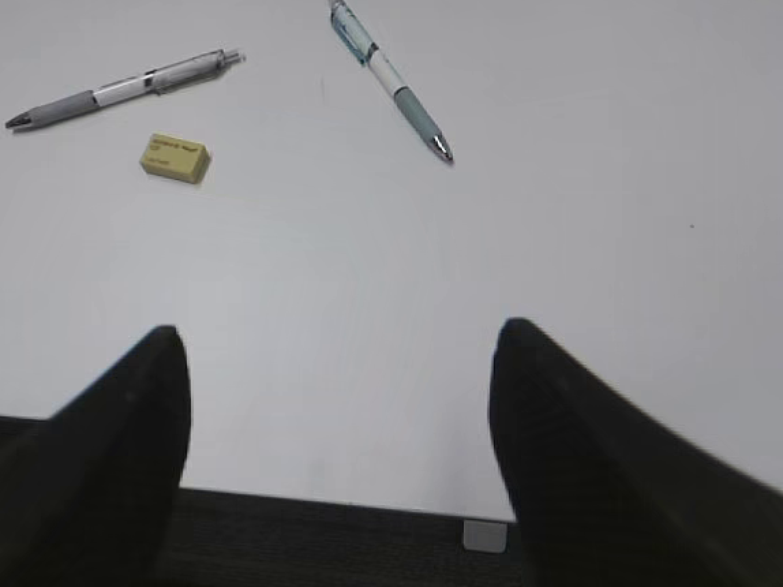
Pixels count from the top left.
**On the horizontal interval spanning the centers of the blue-tinted pen located at (390, 75) and the eraser, which end, left or right, is the eraser at?
[A] left [B] right**
[A]

**For someone standing behind the camera and looking the same way, is the eraser to their right or left?
[A] right [B] left**
[B]

**In the camera image, is it false that the blue-tinted pen located at (390, 75) isn't on the grey pen located at (127, 86)'s right?
[A] no [B] yes**
[B]

**If the grey pen located at (127, 86) were reflected across the gripper in the camera view, which side of the gripper would it end up on, left or right?
[A] left [B] right**
[B]

